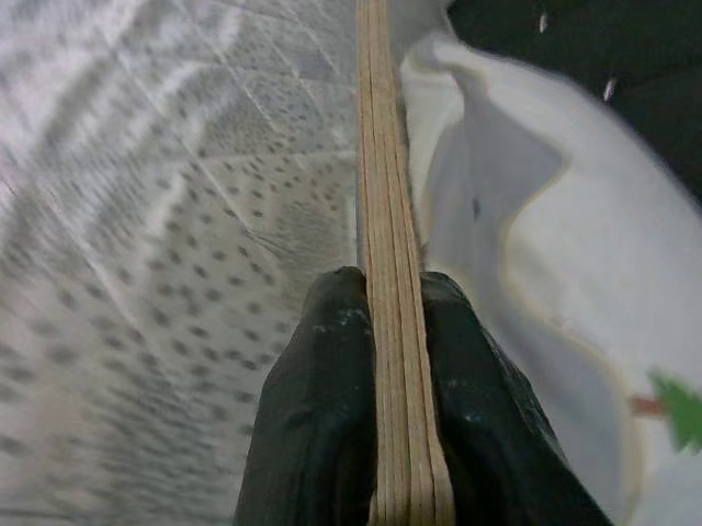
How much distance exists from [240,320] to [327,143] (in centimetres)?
22.8

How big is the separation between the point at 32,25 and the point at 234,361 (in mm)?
239

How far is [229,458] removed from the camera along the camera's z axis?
19.8 centimetres

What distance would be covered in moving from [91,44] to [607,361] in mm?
369

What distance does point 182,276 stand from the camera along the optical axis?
235 mm

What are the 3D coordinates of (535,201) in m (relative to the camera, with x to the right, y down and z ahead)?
(0.130, -0.042, 0.315)

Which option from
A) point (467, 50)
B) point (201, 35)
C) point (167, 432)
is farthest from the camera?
point (467, 50)

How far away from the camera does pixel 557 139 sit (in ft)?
1.18

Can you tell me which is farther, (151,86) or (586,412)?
(151,86)

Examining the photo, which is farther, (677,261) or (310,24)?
(310,24)

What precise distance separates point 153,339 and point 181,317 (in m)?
0.02

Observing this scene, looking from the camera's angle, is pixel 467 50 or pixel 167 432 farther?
pixel 467 50

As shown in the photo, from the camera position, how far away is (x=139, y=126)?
277 mm

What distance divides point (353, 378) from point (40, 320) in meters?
0.18

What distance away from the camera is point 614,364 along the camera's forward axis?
234 millimetres

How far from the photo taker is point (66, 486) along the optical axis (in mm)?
158

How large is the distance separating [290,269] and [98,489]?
0.16m

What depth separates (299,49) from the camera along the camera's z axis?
0.49 m

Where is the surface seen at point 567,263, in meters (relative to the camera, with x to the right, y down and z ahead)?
(0.136, 0.002, 0.280)

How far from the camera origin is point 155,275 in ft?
0.74

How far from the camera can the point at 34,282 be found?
0.620 ft

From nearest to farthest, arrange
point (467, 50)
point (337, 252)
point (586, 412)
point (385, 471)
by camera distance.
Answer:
point (385, 471) < point (586, 412) < point (337, 252) < point (467, 50)

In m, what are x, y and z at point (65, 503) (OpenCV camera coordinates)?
(-0.100, 0.085, 0.155)
